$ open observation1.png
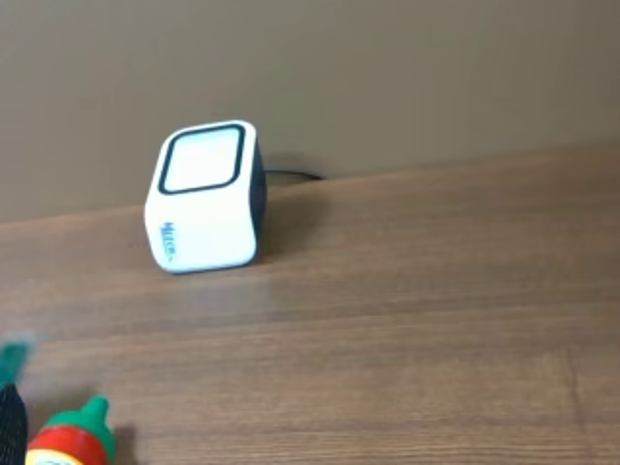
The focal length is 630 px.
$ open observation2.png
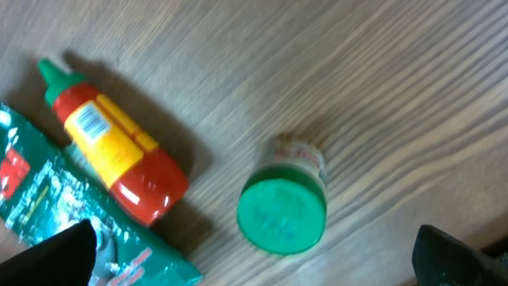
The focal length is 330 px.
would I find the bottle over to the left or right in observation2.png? left
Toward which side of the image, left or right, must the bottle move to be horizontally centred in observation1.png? right
